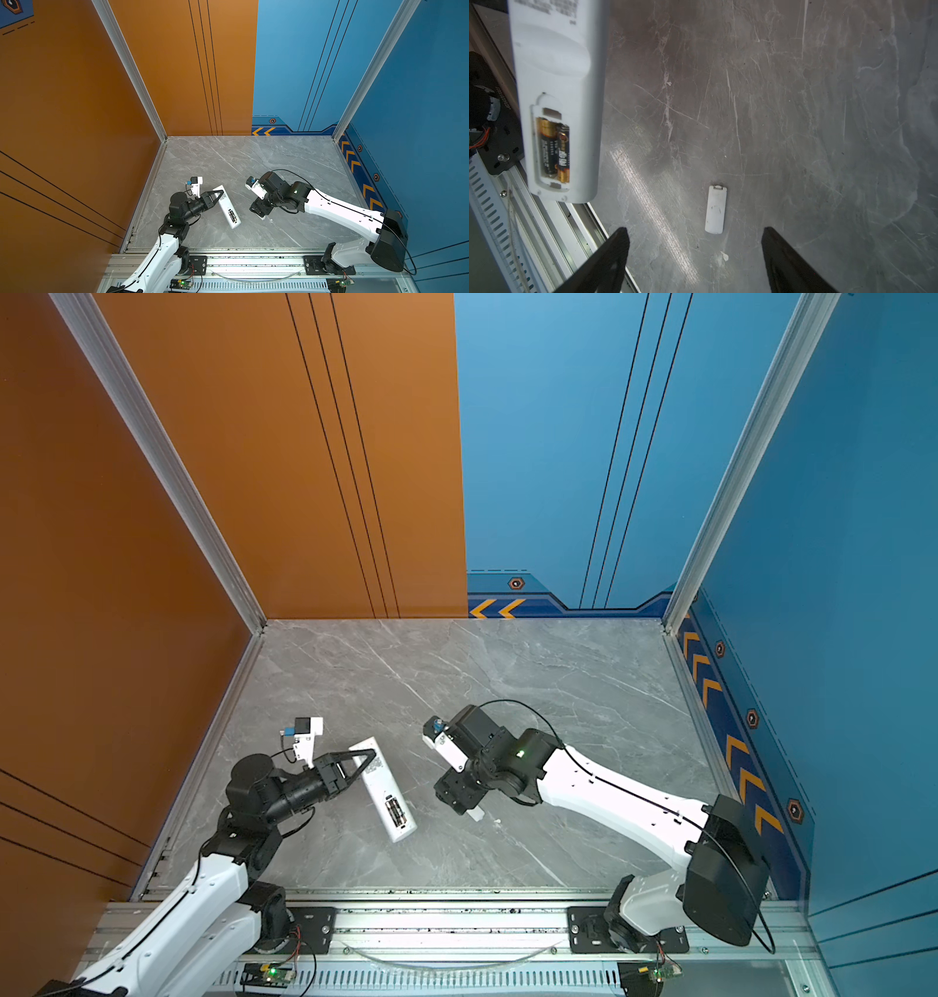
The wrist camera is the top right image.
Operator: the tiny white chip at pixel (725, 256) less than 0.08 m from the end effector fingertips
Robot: Nope
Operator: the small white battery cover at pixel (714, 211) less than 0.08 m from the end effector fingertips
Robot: Nope
